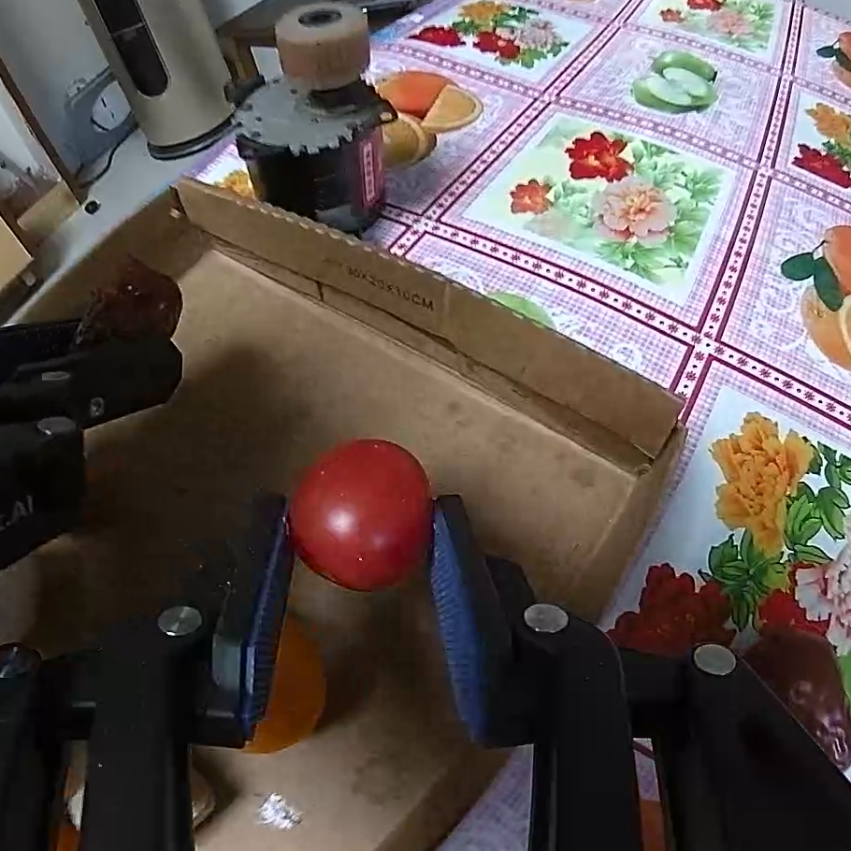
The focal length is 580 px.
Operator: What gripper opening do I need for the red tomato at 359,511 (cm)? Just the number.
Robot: 2.8
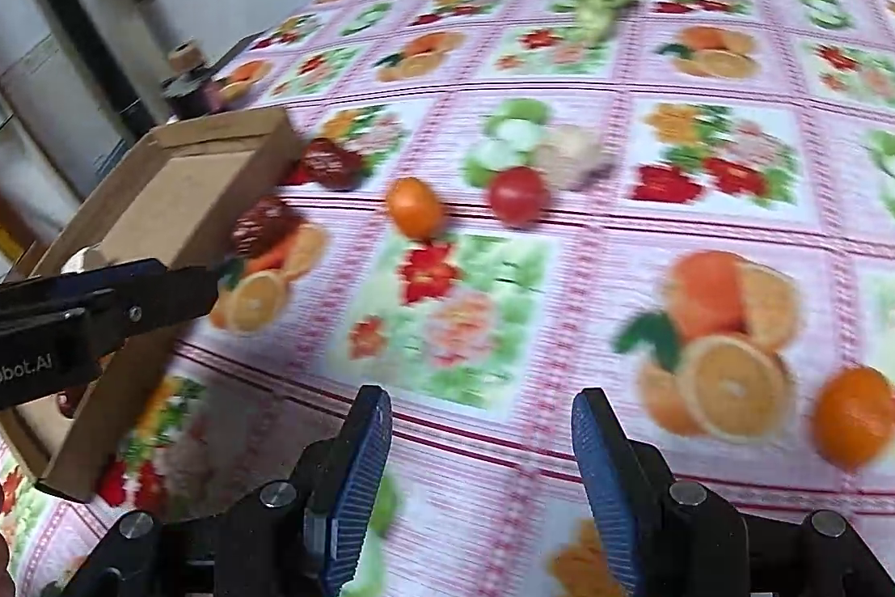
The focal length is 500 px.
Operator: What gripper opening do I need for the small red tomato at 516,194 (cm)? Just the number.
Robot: 2.9
